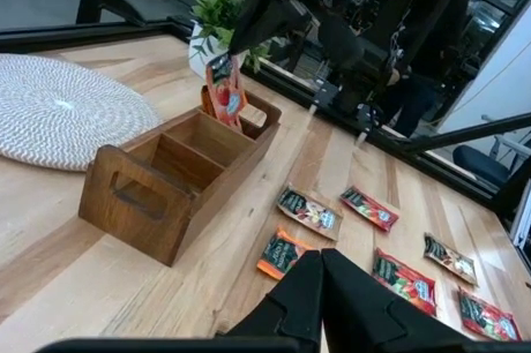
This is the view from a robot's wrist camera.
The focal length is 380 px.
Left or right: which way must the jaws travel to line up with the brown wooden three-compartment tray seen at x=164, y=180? left
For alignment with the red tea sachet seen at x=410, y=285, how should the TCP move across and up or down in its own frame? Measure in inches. right 4.6 inches and down 6.2 inches
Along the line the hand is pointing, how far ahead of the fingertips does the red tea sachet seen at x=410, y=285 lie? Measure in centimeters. ~24.1 centimeters
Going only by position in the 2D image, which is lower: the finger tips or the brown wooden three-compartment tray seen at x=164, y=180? the finger tips
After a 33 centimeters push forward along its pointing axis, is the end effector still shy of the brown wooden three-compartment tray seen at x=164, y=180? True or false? false
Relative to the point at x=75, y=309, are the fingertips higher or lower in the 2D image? higher
